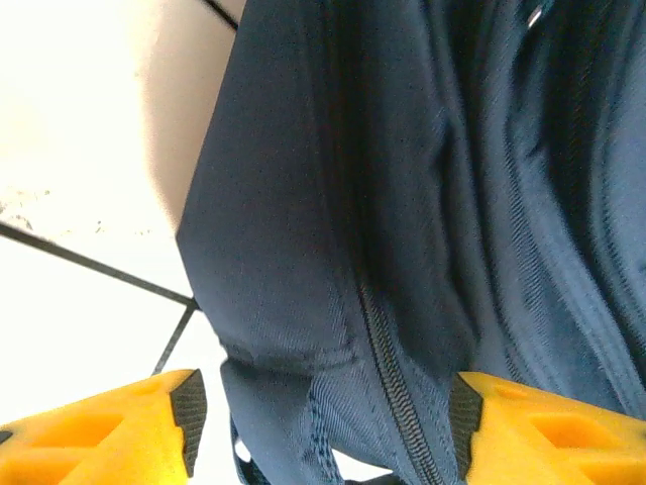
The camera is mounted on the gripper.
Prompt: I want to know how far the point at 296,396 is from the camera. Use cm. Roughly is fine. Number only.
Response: 13

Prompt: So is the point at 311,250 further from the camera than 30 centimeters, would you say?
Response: no

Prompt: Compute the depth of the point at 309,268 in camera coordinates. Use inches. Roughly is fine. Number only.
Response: 5

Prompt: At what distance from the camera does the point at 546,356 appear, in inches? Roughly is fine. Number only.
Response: 5

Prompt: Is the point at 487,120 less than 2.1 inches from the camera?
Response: no

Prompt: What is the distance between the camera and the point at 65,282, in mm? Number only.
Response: 131

